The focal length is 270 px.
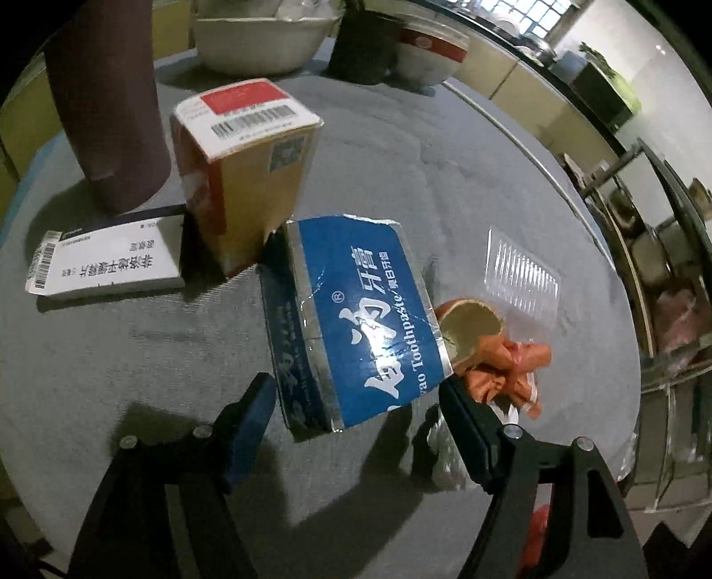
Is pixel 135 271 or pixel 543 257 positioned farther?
pixel 543 257

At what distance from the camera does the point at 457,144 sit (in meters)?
0.258

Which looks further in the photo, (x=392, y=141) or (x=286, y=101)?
(x=392, y=141)

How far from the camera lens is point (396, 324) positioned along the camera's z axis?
110 mm

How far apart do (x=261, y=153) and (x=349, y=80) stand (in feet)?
0.946

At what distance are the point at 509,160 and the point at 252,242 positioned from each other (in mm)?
359

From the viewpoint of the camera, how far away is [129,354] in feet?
0.348

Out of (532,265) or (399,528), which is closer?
(399,528)

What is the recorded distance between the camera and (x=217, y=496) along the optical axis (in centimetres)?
4.9

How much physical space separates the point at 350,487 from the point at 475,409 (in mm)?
78

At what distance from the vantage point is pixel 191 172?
0.264ft

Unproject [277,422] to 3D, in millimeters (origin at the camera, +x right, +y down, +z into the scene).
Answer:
(-37, 55, 121)

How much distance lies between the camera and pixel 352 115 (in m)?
0.220

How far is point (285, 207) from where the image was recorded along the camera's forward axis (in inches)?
4.68

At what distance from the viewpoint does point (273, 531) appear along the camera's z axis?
0.322 ft

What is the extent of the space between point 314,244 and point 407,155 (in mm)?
167

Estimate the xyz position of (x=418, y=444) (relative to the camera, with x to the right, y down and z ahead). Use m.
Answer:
(0.036, 0.076, 0.136)

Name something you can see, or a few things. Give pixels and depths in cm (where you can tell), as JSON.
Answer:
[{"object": "dark maroon flask", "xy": [111, 98]}, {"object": "clear plastic tray", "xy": [521, 276]}, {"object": "orange carton", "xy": [249, 178], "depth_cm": 8.4}, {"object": "crumpled orange wrapper", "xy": [507, 370], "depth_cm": 14.2}, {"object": "round brown scrap", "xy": [472, 325], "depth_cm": 14.6}, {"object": "black cup", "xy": [365, 49]}]
